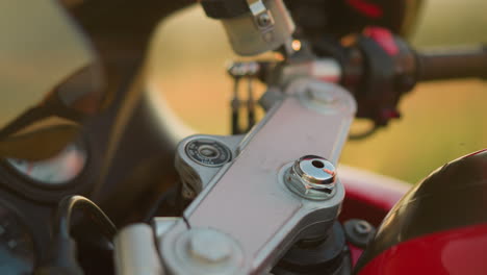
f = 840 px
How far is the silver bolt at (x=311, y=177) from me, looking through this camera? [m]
0.572 m
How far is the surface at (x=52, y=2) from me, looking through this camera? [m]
0.668 m
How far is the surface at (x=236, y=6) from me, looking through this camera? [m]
0.658 m
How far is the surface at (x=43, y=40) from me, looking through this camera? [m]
0.658 m
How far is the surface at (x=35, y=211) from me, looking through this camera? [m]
0.677 m
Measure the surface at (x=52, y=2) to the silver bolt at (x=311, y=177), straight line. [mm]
258 mm
